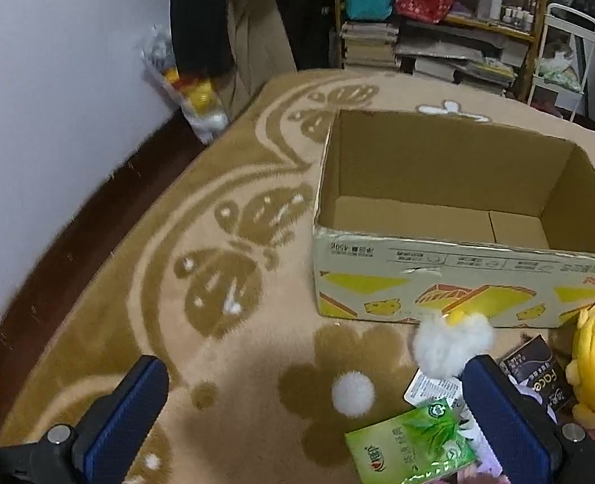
Operator: hey which is further back, pixel [495, 175] or pixel [131, 32]
Robot: Pixel [131, 32]
Operator: How far is pixel [179, 162] from where the picture was taken? In inches, please.
Robot: Approx. 49.9 inches
Operator: So how far away from us is pixel [577, 197] in this picture? In inches, please.
Robot: Approx. 9.9 inches
Operator: Distance of pixel [85, 95] from the lens? In inches, please.
Robot: Approx. 34.5 inches
Operator: In terms of distance to the camera, which is greater: pixel [414, 92] or pixel [125, 279]?
Robot: Pixel [414, 92]
Operator: Based on this photo, what's the distance between pixel [577, 197] and pixel [125, 279]? In inches, please.
Robot: Approx. 18.7 inches
Operator: Calculate the distance from pixel [131, 32] to pixel [414, 92]. In inches, please.
Robot: Approx. 37.8 inches
